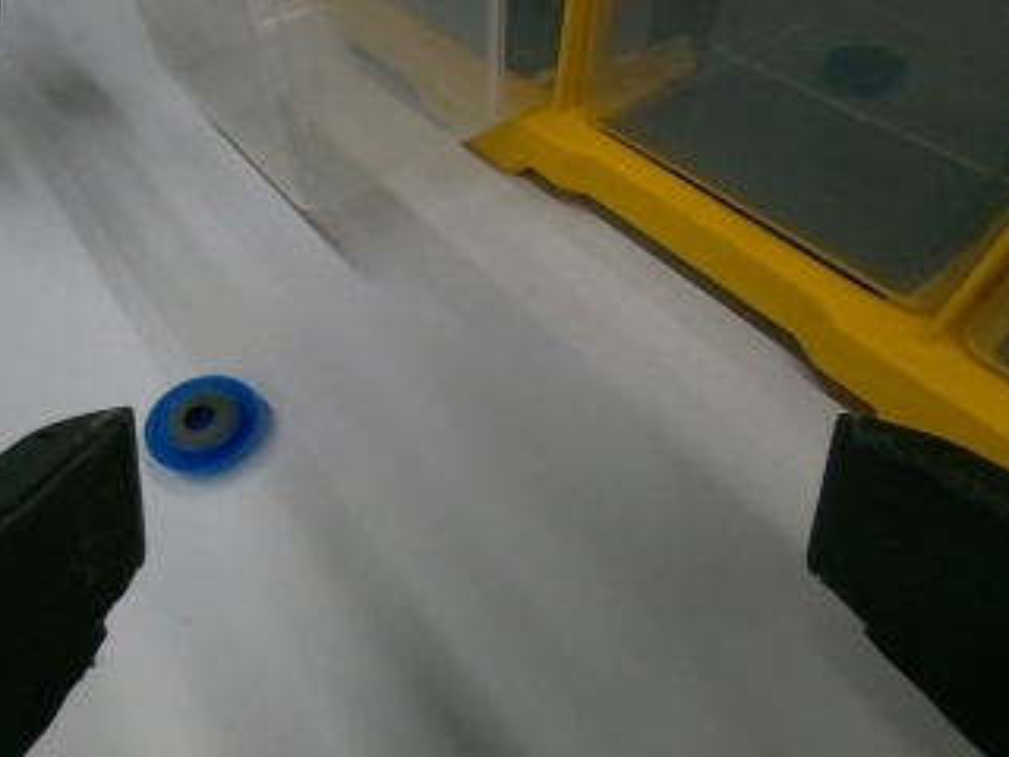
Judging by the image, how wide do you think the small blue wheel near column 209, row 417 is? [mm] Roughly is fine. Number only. 27
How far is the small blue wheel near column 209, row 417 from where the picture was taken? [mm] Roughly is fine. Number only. 175
